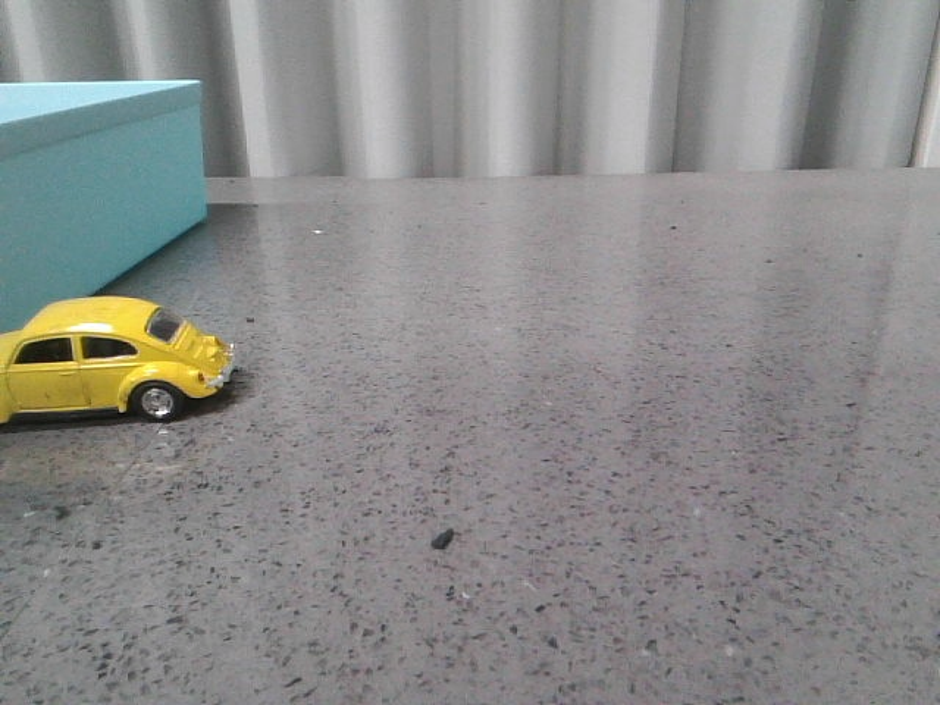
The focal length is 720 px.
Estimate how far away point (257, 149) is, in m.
0.722
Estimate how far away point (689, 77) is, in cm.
76.2
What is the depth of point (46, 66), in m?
0.692
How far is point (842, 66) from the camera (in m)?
0.739
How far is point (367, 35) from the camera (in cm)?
67.6
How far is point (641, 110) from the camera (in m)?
0.695
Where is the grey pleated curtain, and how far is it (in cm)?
(291, 87), 71.7 cm
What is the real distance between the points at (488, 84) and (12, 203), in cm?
47.6
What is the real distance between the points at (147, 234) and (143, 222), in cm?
1.2
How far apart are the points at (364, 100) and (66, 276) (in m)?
0.407
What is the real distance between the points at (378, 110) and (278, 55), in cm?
11.0
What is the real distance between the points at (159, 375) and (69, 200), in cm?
16.2
